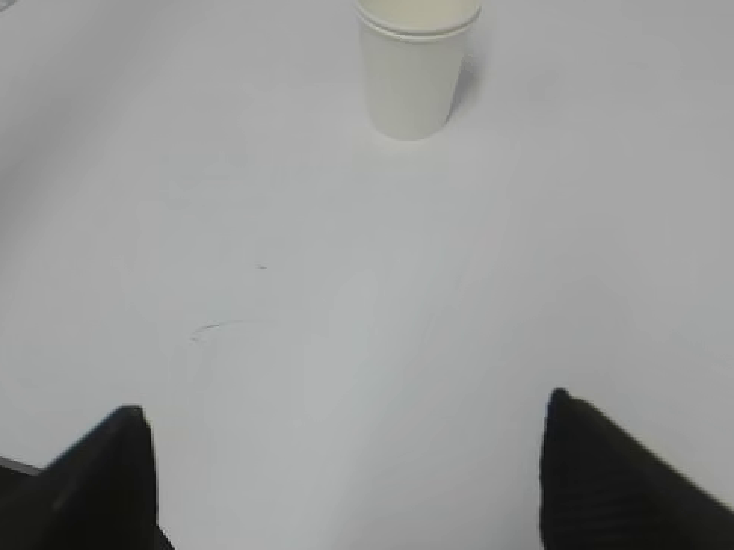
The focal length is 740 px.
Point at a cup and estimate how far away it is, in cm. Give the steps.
Pixel: (416, 46)
Edges: (361, 49), (465, 49)
Size in the image = 465 - 361 = 104 px
True size: about 6.2 cm
Distance from the camera = focal length * true size / size in the image = 740 * 6.2 / 104 = 44.1 cm
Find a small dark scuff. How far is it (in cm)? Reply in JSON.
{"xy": [204, 330], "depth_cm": 39.6}
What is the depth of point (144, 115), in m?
0.488
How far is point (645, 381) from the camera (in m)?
0.381
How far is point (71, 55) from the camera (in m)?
0.521
